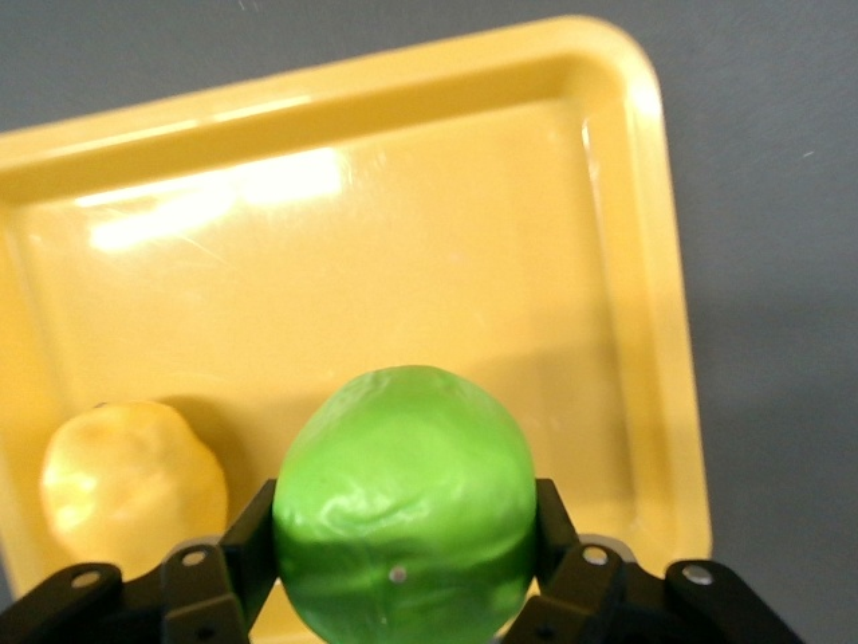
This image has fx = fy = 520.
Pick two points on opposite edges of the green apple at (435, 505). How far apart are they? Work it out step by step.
True span ≈ 6.4 cm
Edges: (274, 505), (535, 505)
Span in pixels = 535 - 274 = 261 px
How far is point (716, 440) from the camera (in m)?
0.26
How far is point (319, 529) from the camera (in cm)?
11.5
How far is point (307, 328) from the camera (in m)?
0.26
